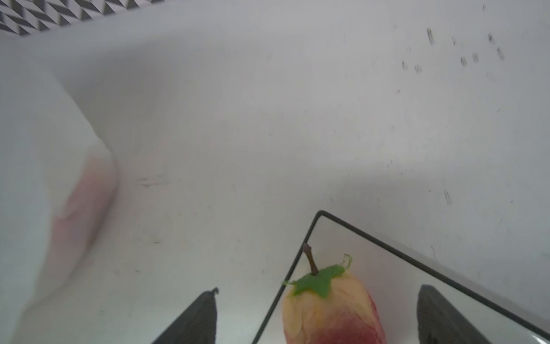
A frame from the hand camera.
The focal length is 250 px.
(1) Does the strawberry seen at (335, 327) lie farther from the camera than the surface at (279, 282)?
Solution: nope
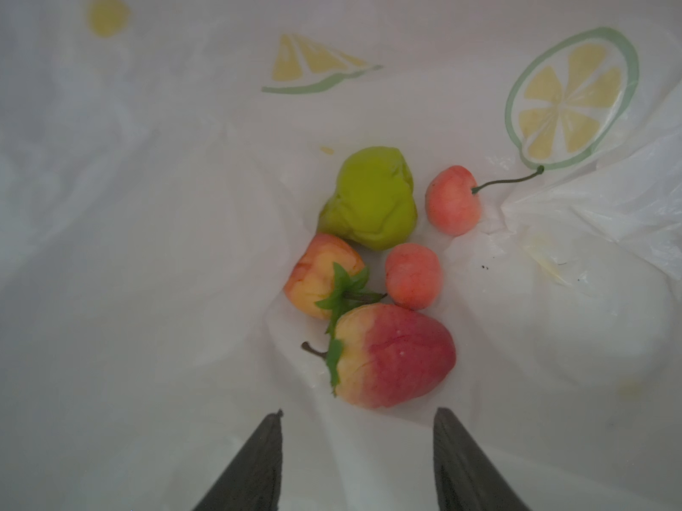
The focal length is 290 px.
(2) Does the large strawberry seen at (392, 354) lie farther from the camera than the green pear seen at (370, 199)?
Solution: nope
